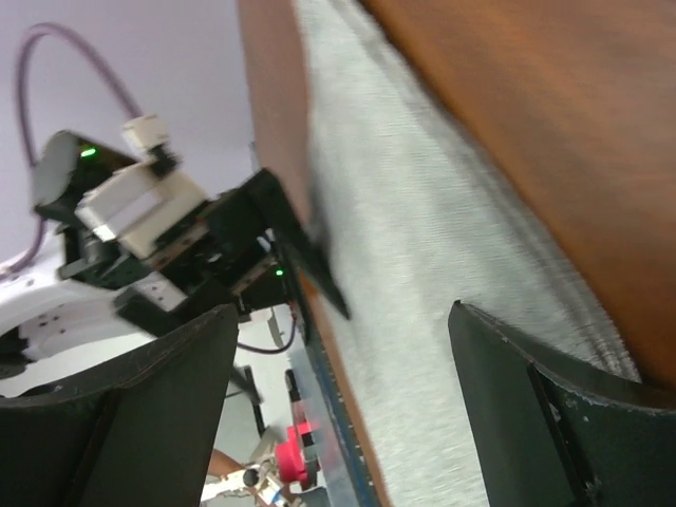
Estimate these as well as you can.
distance the surface at column 190, row 489 and the surface at column 534, row 274
Roughly is fine.
4 inches.

distance the surface at column 525, row 368 and the surface at column 168, row 410
Roughly is fine.
3 inches.

distance the surface at column 206, row 342 and the surface at column 580, row 373
Roughly is fine.
4 inches.

Find the distance between the surface at column 168, row 410 and the camera. Roughly is fine.
3 inches.

For this image, determine the depth of the surface at column 525, row 368. Roughly is fine.
3 inches.

Which of these two is further from the camera: the surface at column 206, row 342, the surface at column 258, row 33?
The surface at column 258, row 33.

